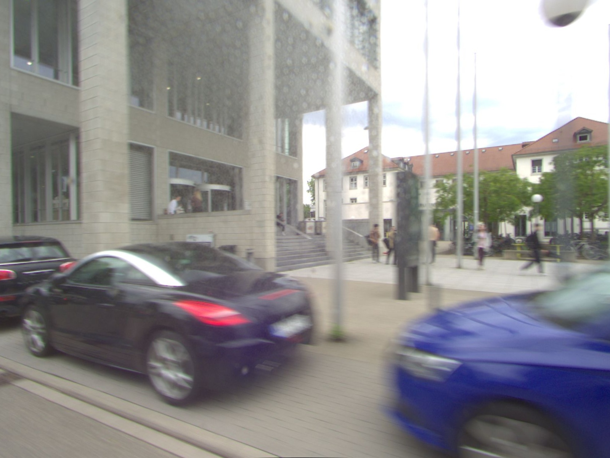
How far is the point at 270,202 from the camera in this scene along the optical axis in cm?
1234

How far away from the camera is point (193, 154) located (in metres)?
16.5

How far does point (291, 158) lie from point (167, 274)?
20.4 metres

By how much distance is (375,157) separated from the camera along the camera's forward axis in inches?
853

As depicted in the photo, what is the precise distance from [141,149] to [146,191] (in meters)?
1.57

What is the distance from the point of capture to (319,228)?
2307 cm

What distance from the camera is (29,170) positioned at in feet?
47.2

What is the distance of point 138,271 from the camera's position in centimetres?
395

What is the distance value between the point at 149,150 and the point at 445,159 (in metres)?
66.7

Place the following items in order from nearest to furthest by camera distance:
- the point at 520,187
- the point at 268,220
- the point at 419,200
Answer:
the point at 419,200 < the point at 268,220 < the point at 520,187

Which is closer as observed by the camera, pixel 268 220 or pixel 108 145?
pixel 108 145

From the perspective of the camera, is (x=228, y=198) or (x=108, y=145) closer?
(x=108, y=145)

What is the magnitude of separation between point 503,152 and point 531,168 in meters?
19.2

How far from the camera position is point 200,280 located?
3.69 metres

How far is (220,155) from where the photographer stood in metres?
18.1

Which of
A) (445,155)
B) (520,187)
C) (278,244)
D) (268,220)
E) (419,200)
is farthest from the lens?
(445,155)

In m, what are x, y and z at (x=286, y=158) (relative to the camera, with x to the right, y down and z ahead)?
(-1.12, -4.17, 23.08)

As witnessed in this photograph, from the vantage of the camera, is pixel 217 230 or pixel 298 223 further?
pixel 298 223

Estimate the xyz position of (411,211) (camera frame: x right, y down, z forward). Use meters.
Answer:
(2.24, -0.35, 7.93)

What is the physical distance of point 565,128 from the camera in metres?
3.81

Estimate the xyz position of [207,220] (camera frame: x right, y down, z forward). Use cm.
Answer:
(-354, -29, 1351)

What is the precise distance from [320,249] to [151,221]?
24.6 ft

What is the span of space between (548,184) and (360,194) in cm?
4161
